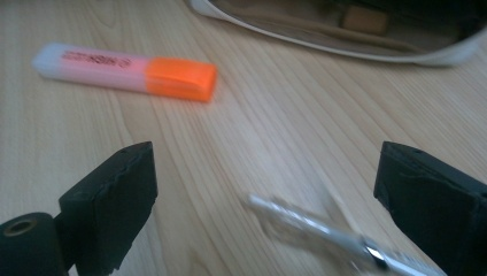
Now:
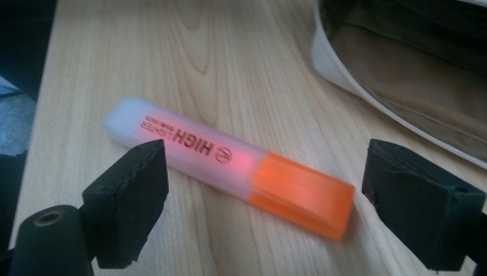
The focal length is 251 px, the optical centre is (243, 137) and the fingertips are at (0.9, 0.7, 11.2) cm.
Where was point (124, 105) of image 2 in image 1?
[46, 47]
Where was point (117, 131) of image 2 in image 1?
[43, 65]
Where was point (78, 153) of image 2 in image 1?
[15, 92]
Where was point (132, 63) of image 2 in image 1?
[53, 29]
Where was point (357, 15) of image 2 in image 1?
out of view
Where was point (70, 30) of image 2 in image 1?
out of view
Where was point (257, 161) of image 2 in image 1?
[149, 61]
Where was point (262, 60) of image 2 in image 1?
[155, 11]
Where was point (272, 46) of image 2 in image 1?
[163, 1]
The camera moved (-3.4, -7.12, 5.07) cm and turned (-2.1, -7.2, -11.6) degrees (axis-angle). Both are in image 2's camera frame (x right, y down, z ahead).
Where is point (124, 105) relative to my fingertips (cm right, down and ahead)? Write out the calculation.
In image 1: (46, 47)
Lens distortion: small
Without the rotation = (46, 47) rotated by (2.1, 7.2, 11.6) degrees = (111, 12)
Disparity in y = 12 - 105 = -93 px
Pixels from centre = 12 - 137 = -125 px
Depth = (focal length * move down - pixels from centre * move ahead) / disparity = (251 * (-7.12) - (-125) * 5.07) / (-93) = (-1787.12 - (-633.75)) / (-93) = -1153.37 / (-93) = 12.4 cm
Right of the camera = (x - centre x) * depth / focal length = (124 - 243) * 12.4 / 251 = -5.9 cm
Down from the camera = (y - centre y) * depth / focal length = (105 - 137) * 12.4 / 251 = -1.6 cm
From the fingertips = (right, down, depth) - fingertips = (-5.9, -1.6, 12.4) - (0.9, 0.7, 11.2) = (-6.8, -2.3, 1.2) cm
Would closing now pinch that exact spot? no
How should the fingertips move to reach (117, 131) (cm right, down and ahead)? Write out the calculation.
In image 1: (43, 65)
Lens distortion: small
Without the rotation = (43, 65) rotated by (2.1, 7.2, 11.6) degrees = (105, 28)
Disparity in y = 28 - 131 = -103 px
Pixels from centre = 28 - 137 = -109 px
Depth = (focal length * move down - pixels from centre * move ahead) / disparity = (251 * (-7.12) - (-109) * 5.07) / (-103) = (-1787.12 - (-552.63)) / (-103) = -1234.49 / (-103) = 12.0 cm
Right of the camera = (x - centre x) * depth / focal length = (117 - 243) * 12.0 / 251 = -6.0 cm
Down from the camera = (y - centre y) * depth / focal length = (131 - 137) * 12.0 / 251 = -0.3 cm
From the fingertips = (right, down, depth) - fingertips = (-6.0, -0.3, 12.0) - (0.9, 0.7, 11.2) = (-6.9, -1.0, 0.8) cm
Would closing now pinch that exact spot? no
